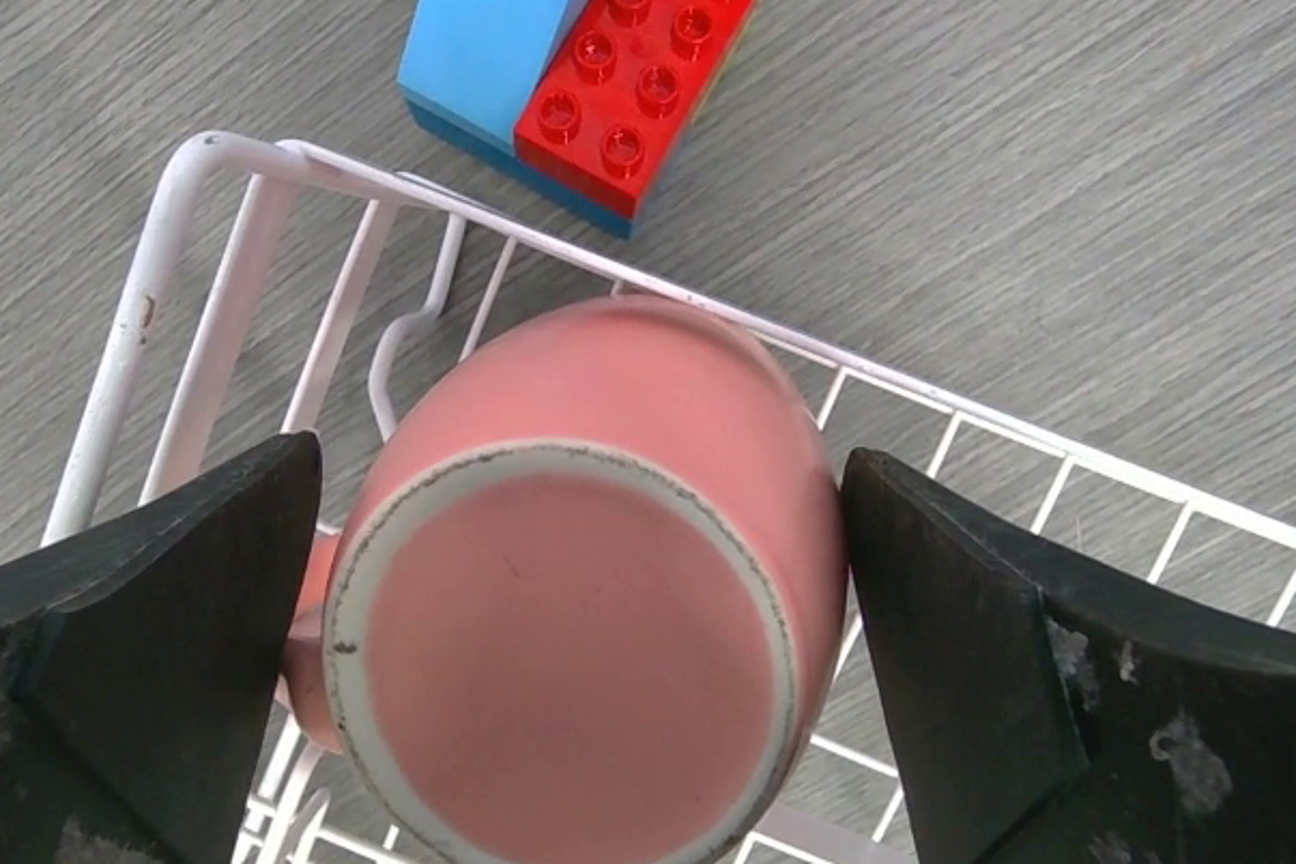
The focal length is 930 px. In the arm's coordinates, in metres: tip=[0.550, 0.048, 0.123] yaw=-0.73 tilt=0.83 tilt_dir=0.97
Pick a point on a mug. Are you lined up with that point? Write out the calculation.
Mug: pixel (566, 635)
Going straight down, the gripper lands at: (574, 469)
Error right in the image ~ 0.007 m
Error up in the image ~ -0.010 m
Image right, in the arm's axes = (cos(yaw), sin(yaw)) = (cos(-0.73), sin(-0.73)) = (0.745, -0.667)
Image up, in the arm's axes = (-sin(yaw), cos(yaw)) = (0.667, 0.745)
Move = error right * image right + error up * image up = 0.007 * (0.745, -0.667) + (-0.010) * (0.667, 0.745) = (-0.001, -0.012) m
Goal = tip + move = (0.550, 0.048) + (-0.001, -0.012) = (0.549, 0.036) m
Length of the move = sqrt((-0.001)**2 + (-0.012)**2) = 0.012 m
Lined up (within 0.02 m)? 0.012 < 0.02, so yes
